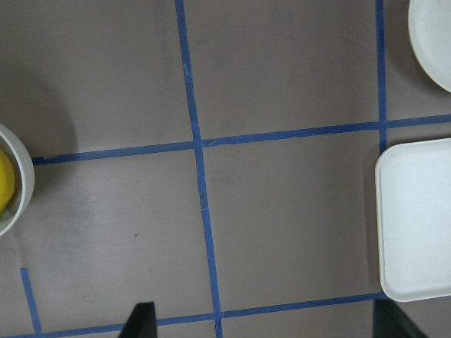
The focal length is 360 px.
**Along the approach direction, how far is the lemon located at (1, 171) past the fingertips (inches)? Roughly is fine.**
10 in forward.

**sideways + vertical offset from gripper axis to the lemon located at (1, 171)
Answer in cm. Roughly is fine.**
It's 28 cm left and 4 cm up in the gripper's frame.

